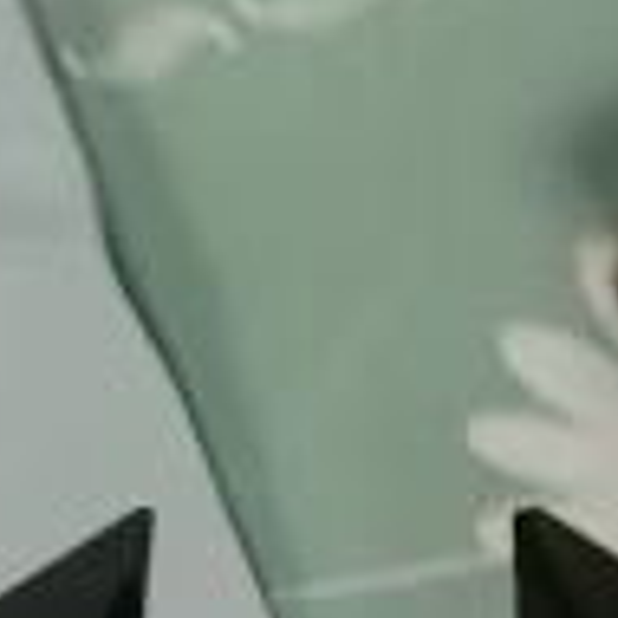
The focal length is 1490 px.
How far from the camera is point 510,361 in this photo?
0.275m

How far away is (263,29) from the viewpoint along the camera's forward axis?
26.3 cm

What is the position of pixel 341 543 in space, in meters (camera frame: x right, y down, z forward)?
(0.007, 0.048, 0.307)

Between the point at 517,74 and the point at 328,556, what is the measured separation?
0.112 meters

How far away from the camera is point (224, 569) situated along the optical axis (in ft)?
1.046

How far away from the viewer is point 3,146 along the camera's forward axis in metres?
0.289

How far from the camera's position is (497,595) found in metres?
0.300

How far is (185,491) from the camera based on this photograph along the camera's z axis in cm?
31.4

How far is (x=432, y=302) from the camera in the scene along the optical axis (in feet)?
0.903

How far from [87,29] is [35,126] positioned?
0.023 metres

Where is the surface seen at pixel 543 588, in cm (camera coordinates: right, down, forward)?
(2.8, 3.3, 17.8)

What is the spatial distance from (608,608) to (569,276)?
0.366 feet

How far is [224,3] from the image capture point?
0.263m

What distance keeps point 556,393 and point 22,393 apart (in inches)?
4.44

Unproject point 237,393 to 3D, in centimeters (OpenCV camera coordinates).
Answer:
(-1.4, 1.7, 29.9)

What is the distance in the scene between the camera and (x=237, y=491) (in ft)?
1.018

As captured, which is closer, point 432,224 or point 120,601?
point 120,601

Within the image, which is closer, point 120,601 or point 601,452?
point 120,601

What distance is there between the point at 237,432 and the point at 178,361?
19 mm
